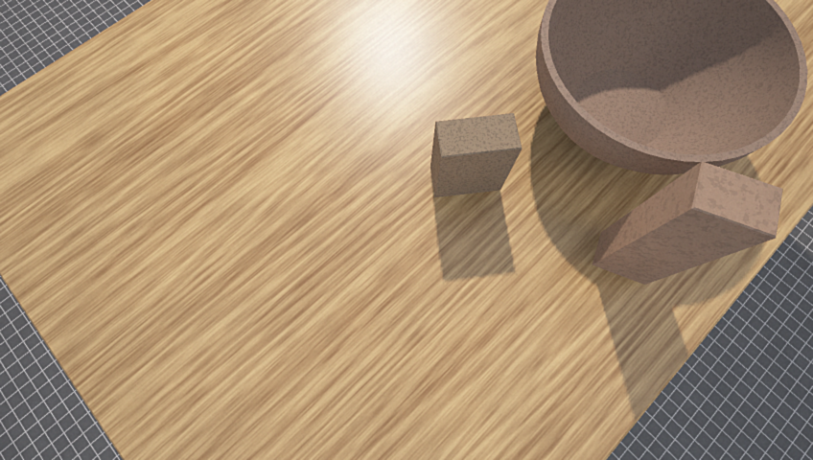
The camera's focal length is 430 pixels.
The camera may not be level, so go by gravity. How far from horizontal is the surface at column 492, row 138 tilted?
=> approx. 0°
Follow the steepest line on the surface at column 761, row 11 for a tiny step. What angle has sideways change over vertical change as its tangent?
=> approx. 3°
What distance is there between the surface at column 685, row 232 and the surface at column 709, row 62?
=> approx. 0.19 metres
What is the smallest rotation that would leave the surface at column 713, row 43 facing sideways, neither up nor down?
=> approx. 31°
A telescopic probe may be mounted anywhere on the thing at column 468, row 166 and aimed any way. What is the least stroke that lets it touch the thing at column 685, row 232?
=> approx. 0.08 metres
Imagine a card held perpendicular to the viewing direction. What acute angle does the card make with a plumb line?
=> approx. 72°
